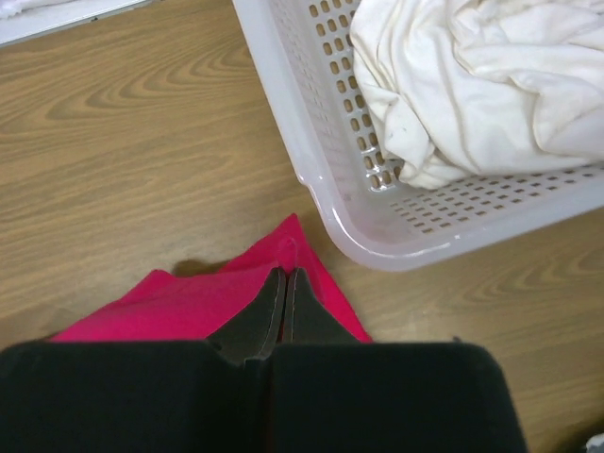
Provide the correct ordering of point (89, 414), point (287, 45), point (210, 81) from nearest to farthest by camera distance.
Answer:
point (89, 414)
point (287, 45)
point (210, 81)

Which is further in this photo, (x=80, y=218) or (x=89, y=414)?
(x=80, y=218)

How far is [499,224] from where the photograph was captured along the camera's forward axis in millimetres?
194

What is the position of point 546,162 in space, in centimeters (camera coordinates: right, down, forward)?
(15.4, -4.2, 23.3)

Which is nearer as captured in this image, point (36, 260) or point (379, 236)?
point (379, 236)

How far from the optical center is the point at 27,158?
1.006 feet

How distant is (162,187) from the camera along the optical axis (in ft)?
0.998

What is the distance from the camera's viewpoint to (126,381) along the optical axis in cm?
3.2

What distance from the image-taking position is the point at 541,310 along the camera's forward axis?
298mm

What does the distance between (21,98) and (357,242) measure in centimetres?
30.8

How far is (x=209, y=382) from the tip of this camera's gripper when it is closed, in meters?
0.109

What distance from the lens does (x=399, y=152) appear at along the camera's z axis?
0.858 feet

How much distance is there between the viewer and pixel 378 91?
0.268m

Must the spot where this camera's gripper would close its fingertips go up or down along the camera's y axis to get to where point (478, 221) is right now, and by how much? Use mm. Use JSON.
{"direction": "up", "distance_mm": 24}

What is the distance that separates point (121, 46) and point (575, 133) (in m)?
0.340

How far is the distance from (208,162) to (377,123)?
139mm

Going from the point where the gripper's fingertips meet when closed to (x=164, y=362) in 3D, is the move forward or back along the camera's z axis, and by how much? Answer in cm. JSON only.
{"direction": "back", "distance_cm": 11.6}

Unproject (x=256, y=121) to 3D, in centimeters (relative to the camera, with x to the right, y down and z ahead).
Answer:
(-3.9, -8.7, 30.0)

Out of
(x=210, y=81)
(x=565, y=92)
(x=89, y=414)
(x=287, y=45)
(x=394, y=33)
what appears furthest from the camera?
(x=210, y=81)

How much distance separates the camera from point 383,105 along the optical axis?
0.271 metres

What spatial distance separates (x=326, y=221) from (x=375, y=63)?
0.144m

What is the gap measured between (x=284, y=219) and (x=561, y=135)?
0.653ft

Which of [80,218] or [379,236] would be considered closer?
[379,236]

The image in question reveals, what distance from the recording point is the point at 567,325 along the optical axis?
0.298m

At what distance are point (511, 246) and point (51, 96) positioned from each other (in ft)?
1.306

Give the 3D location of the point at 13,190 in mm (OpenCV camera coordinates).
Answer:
(-245, -32, 308)

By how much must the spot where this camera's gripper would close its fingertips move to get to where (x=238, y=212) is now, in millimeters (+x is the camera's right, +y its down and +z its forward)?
(-48, -32, 154)
